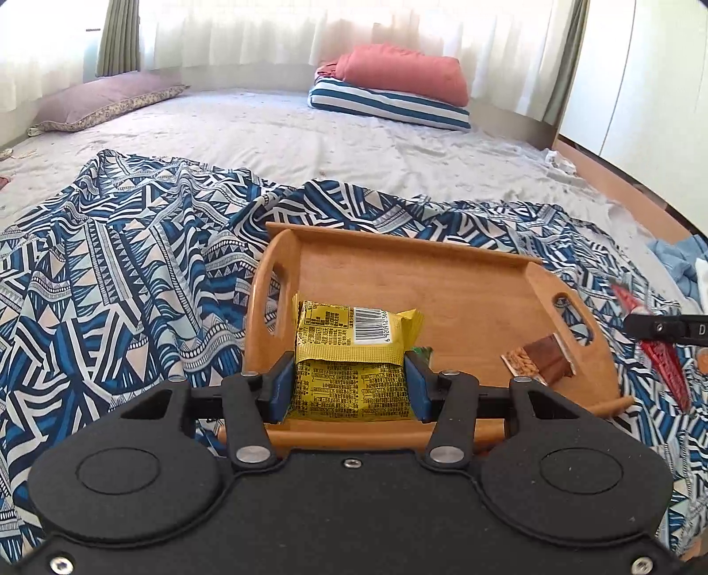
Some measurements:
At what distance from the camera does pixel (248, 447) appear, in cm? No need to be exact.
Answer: 6cm or so.
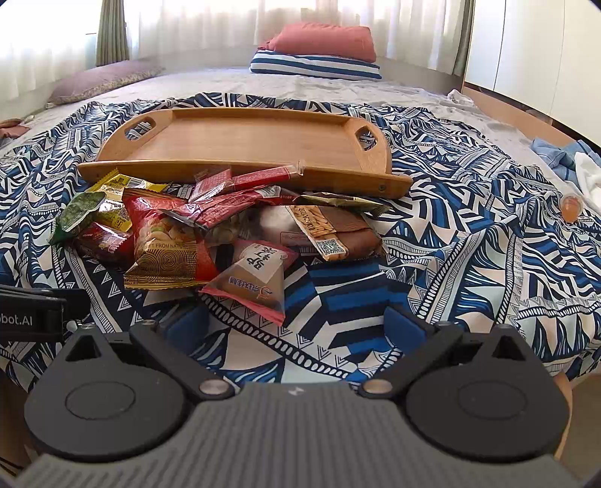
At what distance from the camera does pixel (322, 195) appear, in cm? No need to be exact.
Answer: 21cm or so.
